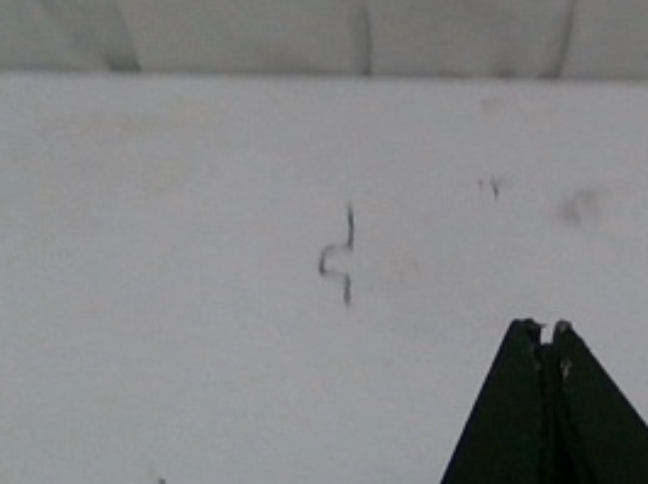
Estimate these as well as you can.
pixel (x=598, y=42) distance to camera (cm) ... 55.8
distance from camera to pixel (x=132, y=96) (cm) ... 59.7
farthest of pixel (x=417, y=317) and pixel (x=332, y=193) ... pixel (x=332, y=193)
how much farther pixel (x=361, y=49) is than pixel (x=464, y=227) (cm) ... 8.7
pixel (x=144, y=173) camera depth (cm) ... 53.9
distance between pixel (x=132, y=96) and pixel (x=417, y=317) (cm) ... 25.0
